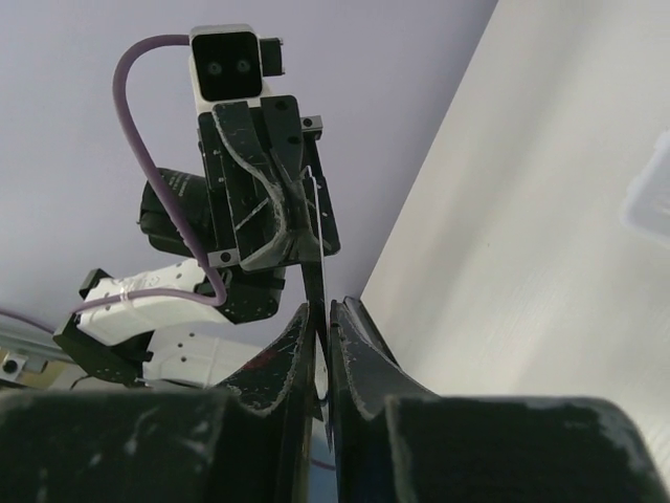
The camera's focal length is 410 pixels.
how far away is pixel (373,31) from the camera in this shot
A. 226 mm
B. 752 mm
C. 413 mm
B.
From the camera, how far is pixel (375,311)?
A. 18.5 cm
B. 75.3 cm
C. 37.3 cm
B.
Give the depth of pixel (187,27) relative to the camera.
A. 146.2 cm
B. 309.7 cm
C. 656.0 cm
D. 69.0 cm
D.
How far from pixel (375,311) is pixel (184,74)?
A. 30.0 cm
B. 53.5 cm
B.
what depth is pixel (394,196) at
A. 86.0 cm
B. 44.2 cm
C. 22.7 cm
A.
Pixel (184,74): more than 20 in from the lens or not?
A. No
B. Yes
B.
